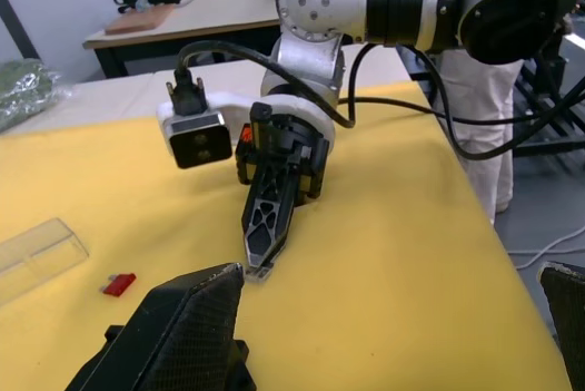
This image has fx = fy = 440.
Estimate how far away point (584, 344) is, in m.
0.08
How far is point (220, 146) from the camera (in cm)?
28.7
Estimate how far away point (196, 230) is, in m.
0.33
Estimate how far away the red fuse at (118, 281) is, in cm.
27.3
